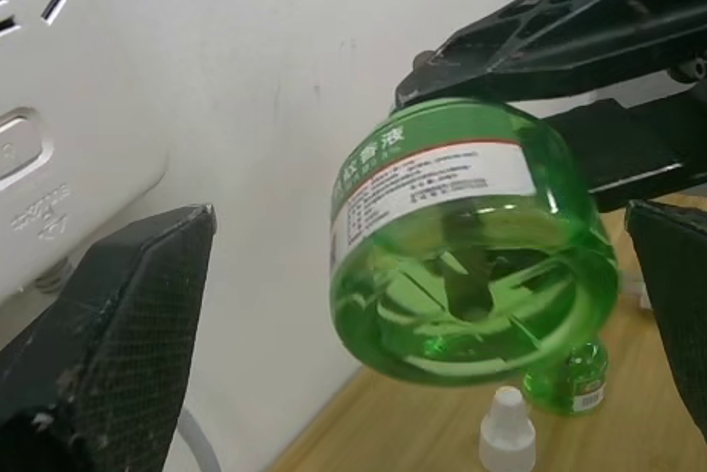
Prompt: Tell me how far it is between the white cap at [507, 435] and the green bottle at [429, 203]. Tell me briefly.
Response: Estimated: 0.227 metres.

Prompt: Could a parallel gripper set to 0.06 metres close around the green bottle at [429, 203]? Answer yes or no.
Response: Yes.

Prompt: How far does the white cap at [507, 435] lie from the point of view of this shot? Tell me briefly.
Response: The depth is 0.277 metres.

